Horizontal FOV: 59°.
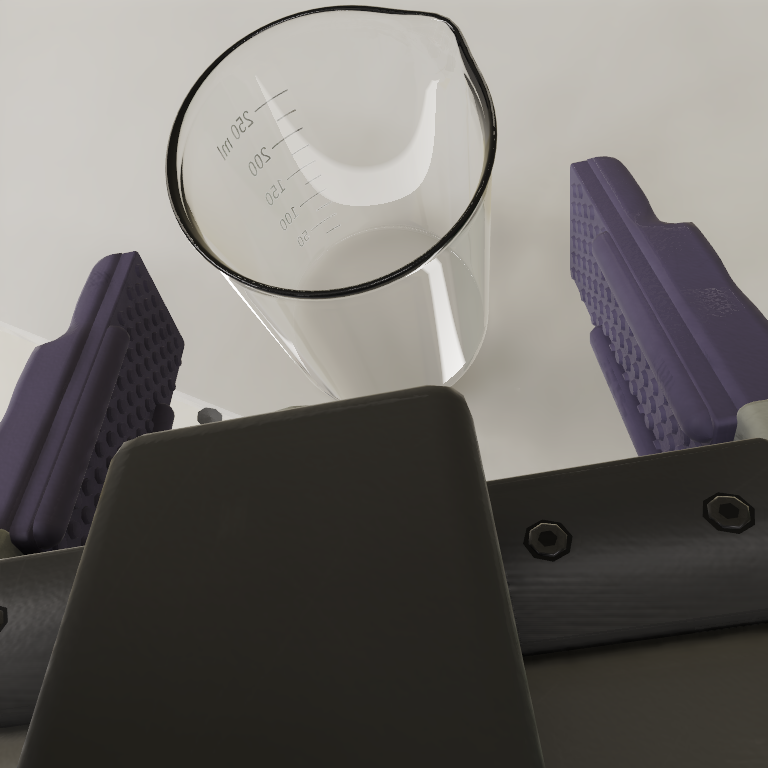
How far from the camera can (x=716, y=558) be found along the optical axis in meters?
0.064

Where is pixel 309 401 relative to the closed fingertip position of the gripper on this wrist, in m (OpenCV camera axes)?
(-0.020, 0.034, 0.072)

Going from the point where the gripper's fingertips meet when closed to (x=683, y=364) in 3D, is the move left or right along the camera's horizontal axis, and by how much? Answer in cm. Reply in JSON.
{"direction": "right", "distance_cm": 4.8}

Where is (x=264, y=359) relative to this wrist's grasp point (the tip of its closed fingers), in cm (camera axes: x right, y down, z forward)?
(-3.6, 2.0, 7.8)

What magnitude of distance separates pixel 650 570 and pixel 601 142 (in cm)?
21.0

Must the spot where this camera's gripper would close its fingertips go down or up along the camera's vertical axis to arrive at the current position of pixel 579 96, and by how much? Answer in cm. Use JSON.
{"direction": "up", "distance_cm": 7.6}

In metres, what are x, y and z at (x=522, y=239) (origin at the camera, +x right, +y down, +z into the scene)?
(0.048, -0.050, 0.233)

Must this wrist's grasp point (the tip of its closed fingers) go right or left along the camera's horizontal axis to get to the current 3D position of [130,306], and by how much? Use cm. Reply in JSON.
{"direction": "left", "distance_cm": 4.8}

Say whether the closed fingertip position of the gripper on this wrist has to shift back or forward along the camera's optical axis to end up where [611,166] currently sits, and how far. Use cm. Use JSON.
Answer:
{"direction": "back", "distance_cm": 2.0}

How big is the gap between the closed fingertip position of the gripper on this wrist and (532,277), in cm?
9.2

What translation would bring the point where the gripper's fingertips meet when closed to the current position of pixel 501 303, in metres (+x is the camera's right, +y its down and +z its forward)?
(0.045, 0.001, 0.072)

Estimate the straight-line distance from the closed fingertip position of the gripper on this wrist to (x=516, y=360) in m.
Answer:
0.084

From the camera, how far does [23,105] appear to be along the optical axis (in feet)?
0.925

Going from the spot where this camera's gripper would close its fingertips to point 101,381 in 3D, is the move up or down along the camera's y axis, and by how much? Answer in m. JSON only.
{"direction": "down", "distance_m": 0.028}

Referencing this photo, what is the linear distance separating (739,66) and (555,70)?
0.208 feet

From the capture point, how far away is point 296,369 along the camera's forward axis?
23.1 cm

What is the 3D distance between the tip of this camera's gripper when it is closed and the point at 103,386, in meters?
0.064

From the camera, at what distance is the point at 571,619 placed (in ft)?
0.205

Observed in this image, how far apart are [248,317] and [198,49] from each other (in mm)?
123

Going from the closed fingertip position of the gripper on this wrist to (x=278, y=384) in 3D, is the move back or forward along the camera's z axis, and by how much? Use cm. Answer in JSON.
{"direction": "forward", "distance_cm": 7.5}
